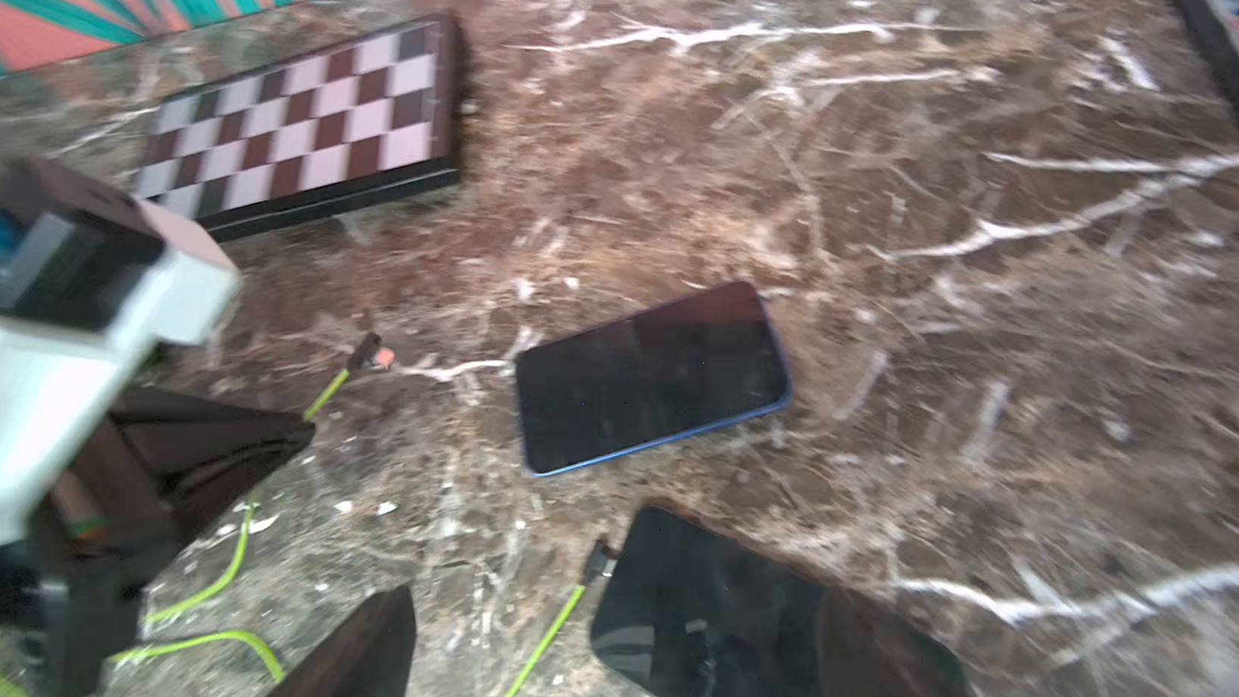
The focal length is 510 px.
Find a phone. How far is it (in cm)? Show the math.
Location: (659, 377)
Edge pixels: (521, 416), (776, 339)
Apparent span = √((776 - 521)² + (416 - 339)²) = 266 px
Real span ≈ 14.4 cm
Depth = focal length · real span / apparent span = 510 · 14.4 / 266 = 27.6 cm
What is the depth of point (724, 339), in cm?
27.3
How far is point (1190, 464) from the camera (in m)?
0.218
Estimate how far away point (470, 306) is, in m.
0.328
